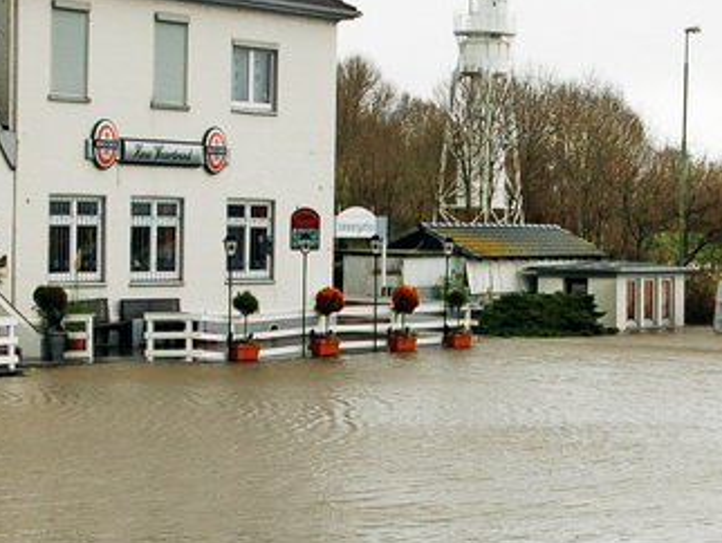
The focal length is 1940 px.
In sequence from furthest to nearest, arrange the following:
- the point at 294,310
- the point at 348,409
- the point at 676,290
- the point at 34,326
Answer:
1. the point at 676,290
2. the point at 294,310
3. the point at 34,326
4. the point at 348,409

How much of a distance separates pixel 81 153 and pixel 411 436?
43.4 feet

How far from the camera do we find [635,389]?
29648mm

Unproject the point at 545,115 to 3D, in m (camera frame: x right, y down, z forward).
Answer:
(6.32, -5.32, 66.14)

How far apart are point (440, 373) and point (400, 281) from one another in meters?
12.0

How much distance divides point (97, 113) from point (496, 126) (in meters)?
32.5

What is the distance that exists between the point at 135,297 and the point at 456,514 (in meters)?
18.9

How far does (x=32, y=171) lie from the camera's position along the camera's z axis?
32.7 m

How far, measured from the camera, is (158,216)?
116 ft

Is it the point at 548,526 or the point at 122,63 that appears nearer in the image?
the point at 548,526

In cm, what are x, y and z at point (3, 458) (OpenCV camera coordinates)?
(-351, 184, 1927)

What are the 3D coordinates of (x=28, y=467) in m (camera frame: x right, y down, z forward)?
(-3.16, 1.86, 18.63)

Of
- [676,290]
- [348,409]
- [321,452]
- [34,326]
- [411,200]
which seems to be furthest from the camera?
[411,200]

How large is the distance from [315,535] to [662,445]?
789 centimetres

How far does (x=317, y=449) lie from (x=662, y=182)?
144 feet

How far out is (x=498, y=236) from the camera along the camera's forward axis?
150ft

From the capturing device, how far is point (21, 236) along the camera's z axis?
32.4 meters

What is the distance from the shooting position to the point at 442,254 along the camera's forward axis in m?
43.8

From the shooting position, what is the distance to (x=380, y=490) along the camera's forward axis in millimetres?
17780

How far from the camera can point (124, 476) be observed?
59.8 feet

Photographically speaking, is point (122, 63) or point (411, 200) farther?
point (411, 200)

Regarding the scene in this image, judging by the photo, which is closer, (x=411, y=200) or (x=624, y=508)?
(x=624, y=508)

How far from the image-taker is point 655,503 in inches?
684
